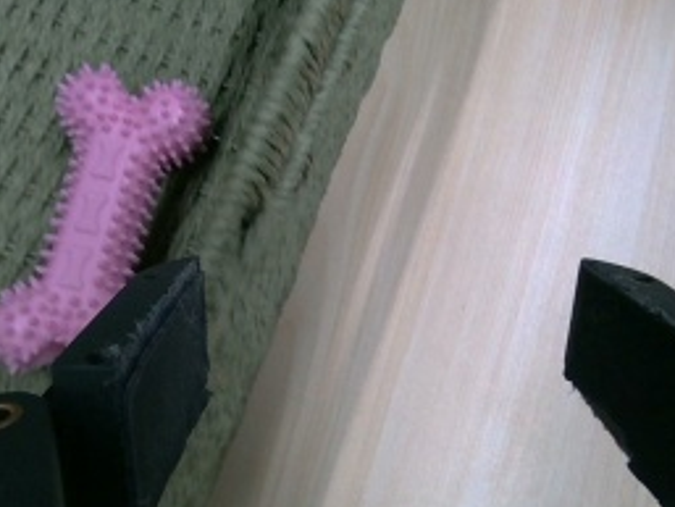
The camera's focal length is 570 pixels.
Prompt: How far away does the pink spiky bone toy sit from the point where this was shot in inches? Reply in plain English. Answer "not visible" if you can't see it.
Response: From the lens, the pink spiky bone toy is about 7.9 inches away.

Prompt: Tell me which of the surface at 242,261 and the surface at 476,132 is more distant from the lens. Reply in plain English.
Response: Checking the surface at 242,261 against the surface at 476,132, the farther from the camera turns out to be the surface at 476,132.

